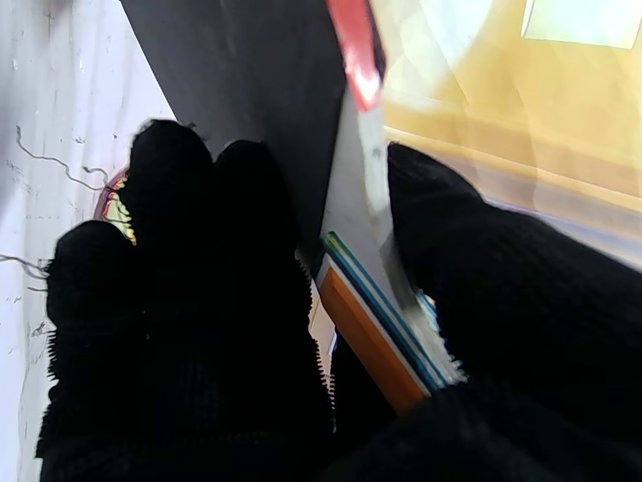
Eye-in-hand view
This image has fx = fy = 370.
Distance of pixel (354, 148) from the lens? Roughly 0.073m.
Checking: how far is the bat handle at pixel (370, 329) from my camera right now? Roughly 0.092m.
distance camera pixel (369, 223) Roughly 0.080m.
